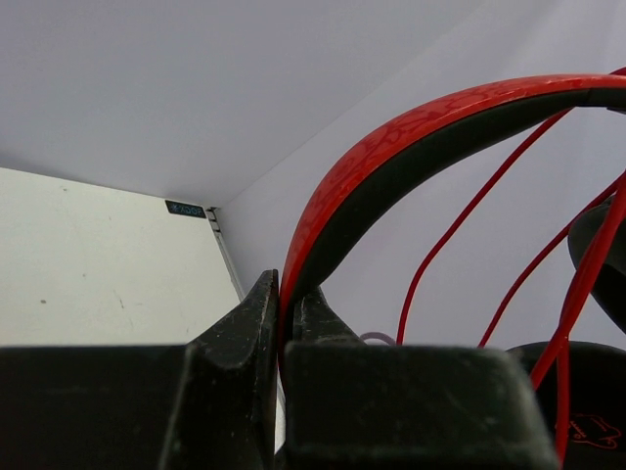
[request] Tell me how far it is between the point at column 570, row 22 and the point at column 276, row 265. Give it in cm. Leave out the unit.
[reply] 70.4
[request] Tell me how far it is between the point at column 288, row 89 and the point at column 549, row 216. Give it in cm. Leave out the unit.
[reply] 49.1
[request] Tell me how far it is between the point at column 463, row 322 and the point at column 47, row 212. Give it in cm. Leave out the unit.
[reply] 70.4
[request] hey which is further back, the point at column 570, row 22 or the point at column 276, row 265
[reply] point at column 276, row 265
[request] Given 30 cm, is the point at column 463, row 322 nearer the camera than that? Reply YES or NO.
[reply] NO.
